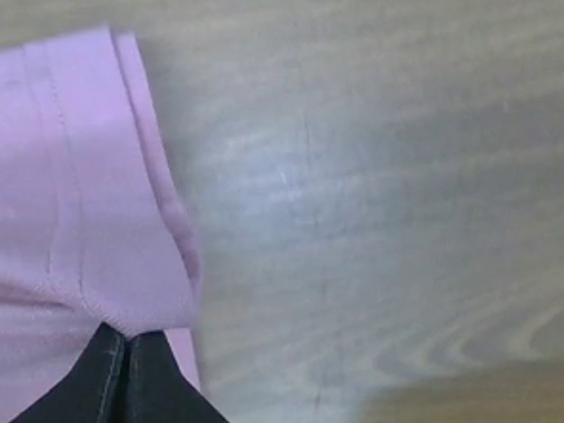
Is pixel column 542, row 382 in excess of 470 millimetres from the lens?
Options: Yes | No
No

Need depth of pixel column 244, row 406 from the camera.
Options: 238 millimetres | 518 millimetres
238 millimetres

Looking at this photo, what's the depth of pixel column 52, row 326?
Options: 1189 millimetres | 674 millimetres | 382 millimetres | 216 millimetres
216 millimetres

i need the depth for pixel column 145, row 237
Options: 225 millimetres | 112 millimetres | 319 millimetres | 158 millimetres
225 millimetres

Estimate the true distance between pixel column 52, row 326 and pixel column 145, row 237.
Options: 18 millimetres | 8 millimetres | 39 millimetres | 85 millimetres
39 millimetres

depth from camera for pixel column 202, row 52
Options: 234 millimetres | 138 millimetres
234 millimetres

How far is pixel column 18, row 260 from me, looking through this camera?
Options: 215 millimetres | 143 millimetres
215 millimetres

depth from camera for pixel column 402, row 307
Options: 378 millimetres | 579 millimetres | 247 millimetres
247 millimetres

